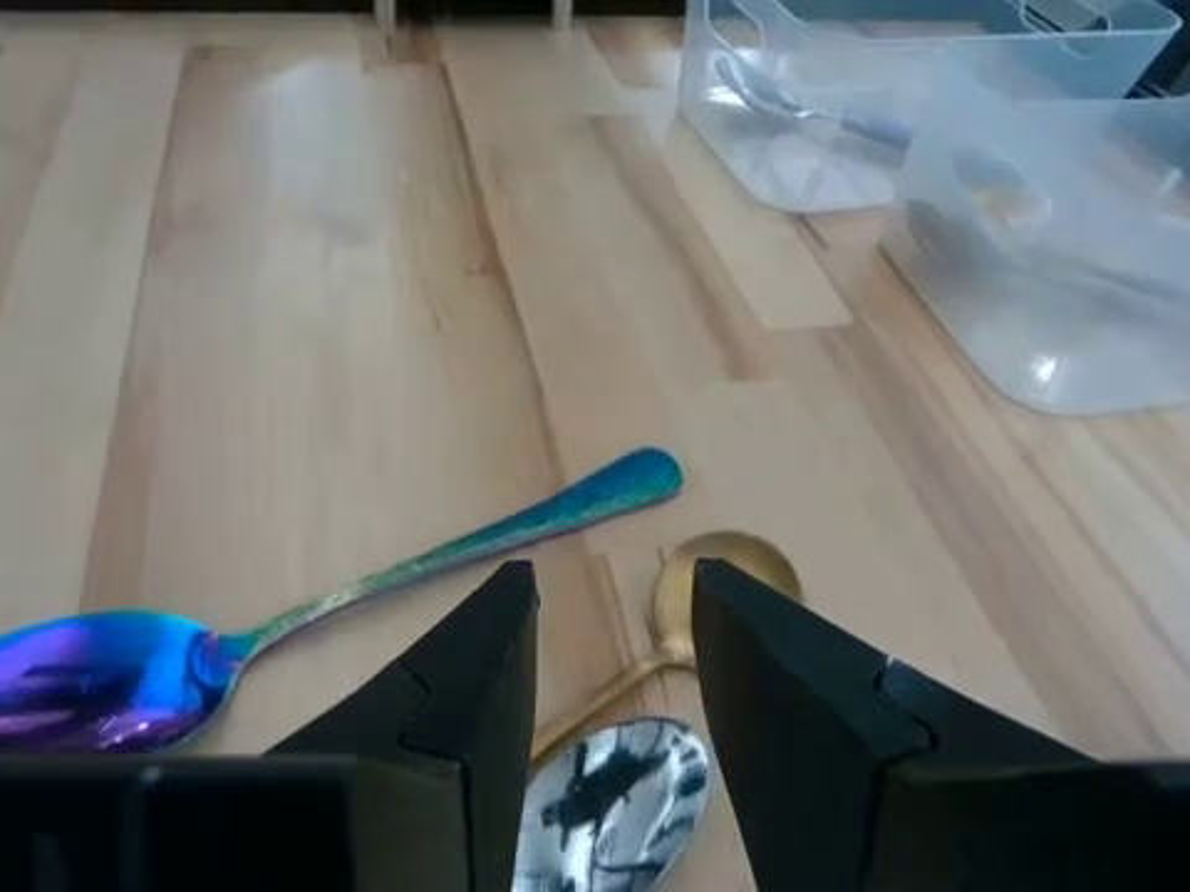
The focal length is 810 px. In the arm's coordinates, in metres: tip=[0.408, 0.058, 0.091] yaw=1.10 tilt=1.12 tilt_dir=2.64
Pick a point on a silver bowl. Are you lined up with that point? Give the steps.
Silver bowl: pixel (616, 791)
Spot straight below the gripper: (565, 829)
Offset right in the picture ≈ 0.012 m
Offset up in the picture ≈ 0.008 m
Picture right, in the arm's axes = (cos(yaw), sin(yaw)) = (cos(1.10), sin(1.10)) = (0.454, 0.891)
Picture up, in the arm's axes = (-sin(yaw), cos(yaw)) = (-0.891, 0.454)
Move = offset right × picture right + offset up × picture up = 0.012 × (0.454, 0.891) + 0.008 × (-0.891, 0.454) = (-0.002, 0.014) m
Target = tip + move = (0.408, 0.058) + (-0.002, 0.014) = (0.406, 0.072) m
Distance to move = √((-0.002)² + 0.014²) = 0.014 m
Lined up (within 0.02 m)? 0.014 < 0.02, so yes
